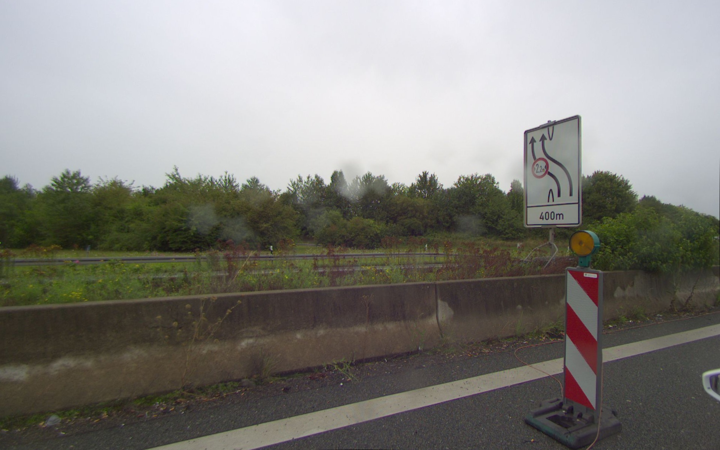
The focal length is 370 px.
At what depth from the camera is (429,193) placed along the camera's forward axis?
2671 inches

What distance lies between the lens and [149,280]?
428 centimetres

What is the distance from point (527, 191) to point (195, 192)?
1244 inches

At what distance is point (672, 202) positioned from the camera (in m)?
69.2

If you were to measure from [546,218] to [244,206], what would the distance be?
29.4m

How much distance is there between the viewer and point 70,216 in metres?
33.2

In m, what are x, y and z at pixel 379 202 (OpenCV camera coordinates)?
(2.74, -4.05, 61.52)

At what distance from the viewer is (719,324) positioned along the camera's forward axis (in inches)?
238

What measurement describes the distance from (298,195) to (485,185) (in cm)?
3469

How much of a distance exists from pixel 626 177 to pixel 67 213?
7772cm

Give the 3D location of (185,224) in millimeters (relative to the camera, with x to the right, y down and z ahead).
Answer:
(-15022, -305, 31356)

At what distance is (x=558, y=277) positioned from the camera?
302cm

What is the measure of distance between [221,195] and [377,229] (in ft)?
54.2

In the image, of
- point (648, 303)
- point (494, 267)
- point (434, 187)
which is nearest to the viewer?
point (494, 267)

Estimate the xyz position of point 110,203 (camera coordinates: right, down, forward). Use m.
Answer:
(-24.47, -2.23, 35.78)

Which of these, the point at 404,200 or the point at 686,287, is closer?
the point at 686,287

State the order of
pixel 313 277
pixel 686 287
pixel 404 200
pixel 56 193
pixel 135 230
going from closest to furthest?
pixel 313 277 → pixel 686 287 → pixel 135 230 → pixel 56 193 → pixel 404 200

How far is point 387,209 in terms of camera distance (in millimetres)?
62398

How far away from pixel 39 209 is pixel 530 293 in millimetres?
43496

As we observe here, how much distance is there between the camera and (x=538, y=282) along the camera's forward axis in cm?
570

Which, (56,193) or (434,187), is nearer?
(56,193)

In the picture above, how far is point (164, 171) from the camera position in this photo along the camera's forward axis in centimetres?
3589

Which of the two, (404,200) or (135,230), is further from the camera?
(404,200)
